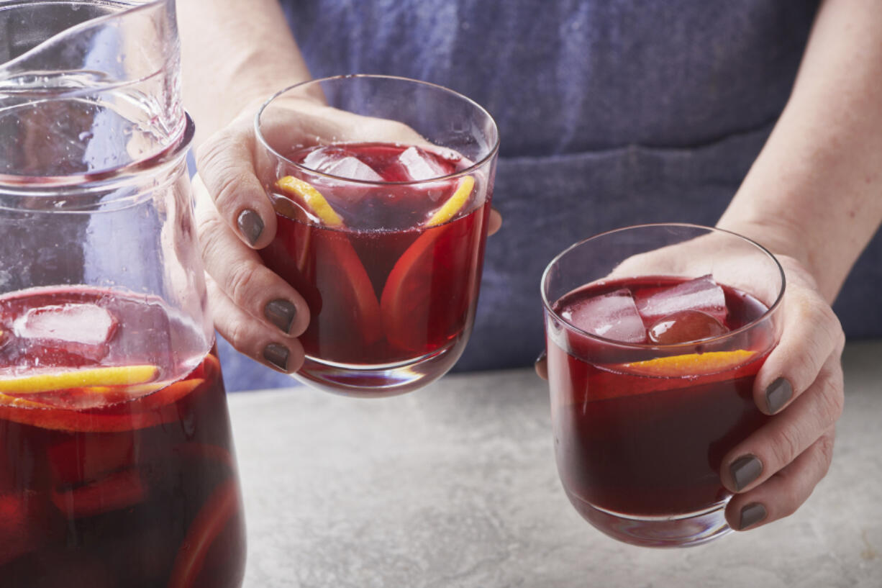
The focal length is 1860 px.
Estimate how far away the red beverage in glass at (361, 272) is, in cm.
66.0
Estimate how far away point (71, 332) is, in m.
0.58
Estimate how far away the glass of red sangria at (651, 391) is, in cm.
66.2
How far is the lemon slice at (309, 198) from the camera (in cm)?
64.9
